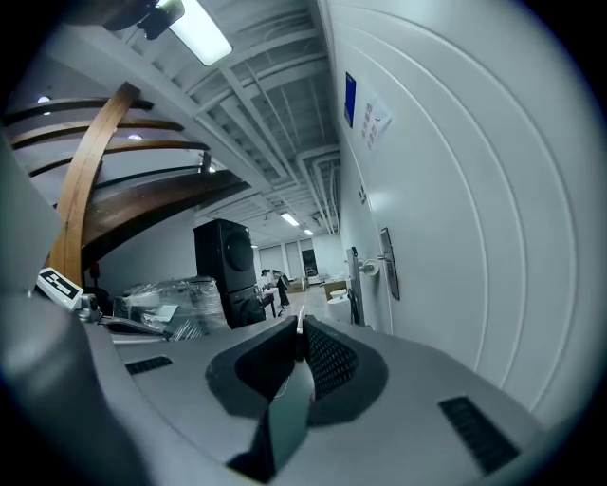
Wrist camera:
**Question:** What distance separates the spot at pixel (279, 283) from the camera, in m?
**Answer:** 4.17

**Question:** If you measured straight from the spot at pixel (297, 235) to the spot at pixel (279, 283) with a ruler, what would you get, in m?
**Answer:** 1.60

**Question:** what depth is the spot at pixel (361, 273) at
Use m.
**Answer:** 1.63

**Question:** Distance of the spot at pixel (297, 235) from the lens, in m?
**Answer:** 4.63

**Question:** Distance from the spot at pixel (338, 245) to the spot at pixel (361, 273), in m?
**Answer:** 2.80

